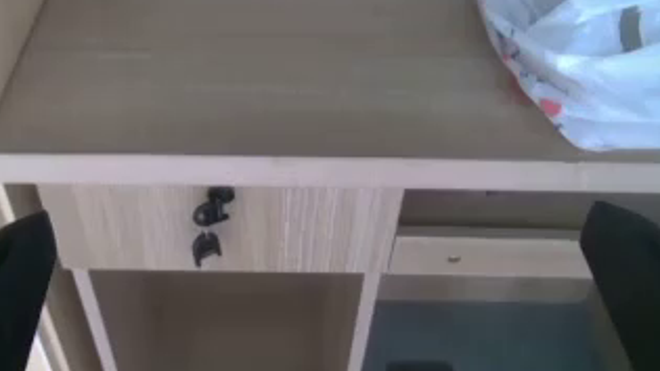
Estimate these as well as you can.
**What's the depth to the spot at column 313, row 351?
(A) 368 mm
(B) 621 mm
(C) 1047 mm**
(C)

**What depth would a depth sensor at the camera report for the spot at column 63, row 204?
(A) 895 mm
(B) 322 mm
(C) 1492 mm
(D) 537 mm**
(D)

**Depth reading at the spot at column 147, row 72?
(A) 573 mm
(B) 2451 mm
(C) 1185 mm
(D) 277 mm**
(A)

**From the spot at column 147, row 72, how far is the spot at column 537, row 143?
(A) 318 mm
(B) 454 mm
(C) 649 mm**
(A)

**Please tell me the depth of the spot at column 409, row 177 as seen from the camera.
(A) 531 mm
(B) 369 mm**
(A)

